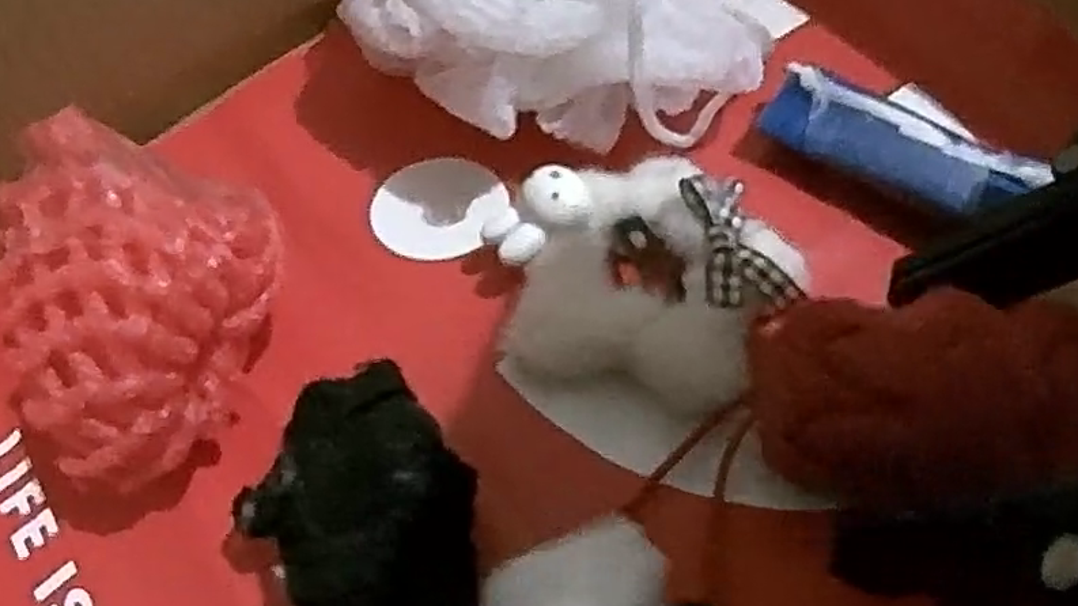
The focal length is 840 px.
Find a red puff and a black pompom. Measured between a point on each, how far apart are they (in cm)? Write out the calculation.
Red puff: at (938, 401), depth ≈ 12.4 cm
Black pompom: at (364, 500), depth ≈ 12.0 cm
Offset across the image ≈ 9.0 cm
Depth offset = 12.4 − 12.0 = 0.4 cm
Total distance = √(offset across the image² + depth offset²) = √(9.0² + 0.4²) = 9.0 cm
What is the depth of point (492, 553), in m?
0.148
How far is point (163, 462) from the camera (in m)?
0.138
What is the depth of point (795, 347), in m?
0.139
